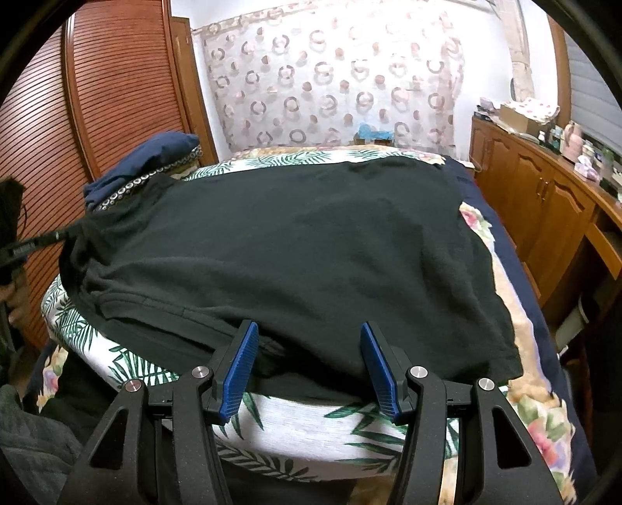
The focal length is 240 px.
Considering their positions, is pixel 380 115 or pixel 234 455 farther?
pixel 380 115

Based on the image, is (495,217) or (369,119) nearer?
(495,217)

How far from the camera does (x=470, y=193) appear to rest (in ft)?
2.667

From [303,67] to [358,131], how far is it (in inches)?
29.87

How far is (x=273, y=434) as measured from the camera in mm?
92

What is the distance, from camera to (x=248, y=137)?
2090 millimetres

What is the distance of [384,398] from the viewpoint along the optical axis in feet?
0.235

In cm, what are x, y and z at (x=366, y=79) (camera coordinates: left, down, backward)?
(-47.2, -152.8, -148.9)

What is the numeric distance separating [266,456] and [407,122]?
7.131 feet

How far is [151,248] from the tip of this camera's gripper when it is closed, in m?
0.238

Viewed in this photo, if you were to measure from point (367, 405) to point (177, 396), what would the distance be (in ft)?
0.269

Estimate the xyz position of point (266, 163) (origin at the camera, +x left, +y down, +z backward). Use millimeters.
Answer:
(81, -199, -429)

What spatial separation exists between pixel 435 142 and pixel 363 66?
88.3cm

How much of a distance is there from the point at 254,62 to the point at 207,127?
0.810 meters

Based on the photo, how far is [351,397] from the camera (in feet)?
0.331

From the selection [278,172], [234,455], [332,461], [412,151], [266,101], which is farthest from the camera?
[266,101]

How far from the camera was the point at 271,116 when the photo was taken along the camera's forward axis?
1.891 meters

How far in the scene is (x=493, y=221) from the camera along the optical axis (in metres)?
0.665

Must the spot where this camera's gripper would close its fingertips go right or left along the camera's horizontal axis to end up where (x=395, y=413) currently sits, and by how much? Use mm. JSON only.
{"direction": "right", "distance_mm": 25}

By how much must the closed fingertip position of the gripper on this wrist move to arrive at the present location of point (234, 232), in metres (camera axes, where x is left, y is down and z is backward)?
(0.078, -0.073, -0.114)

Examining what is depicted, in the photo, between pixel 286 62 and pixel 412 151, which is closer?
pixel 412 151

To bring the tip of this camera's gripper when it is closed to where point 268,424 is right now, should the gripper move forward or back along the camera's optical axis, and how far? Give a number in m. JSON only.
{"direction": "back", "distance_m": 0.034}

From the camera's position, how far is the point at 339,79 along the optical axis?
5.062 ft

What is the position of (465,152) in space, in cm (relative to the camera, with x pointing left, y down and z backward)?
(-138.9, -101.3, -162.1)

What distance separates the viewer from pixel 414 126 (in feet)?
5.309

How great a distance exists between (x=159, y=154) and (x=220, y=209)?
0.290 m

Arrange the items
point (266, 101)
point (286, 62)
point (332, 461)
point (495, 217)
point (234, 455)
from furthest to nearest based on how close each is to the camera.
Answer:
point (266, 101), point (286, 62), point (495, 217), point (234, 455), point (332, 461)
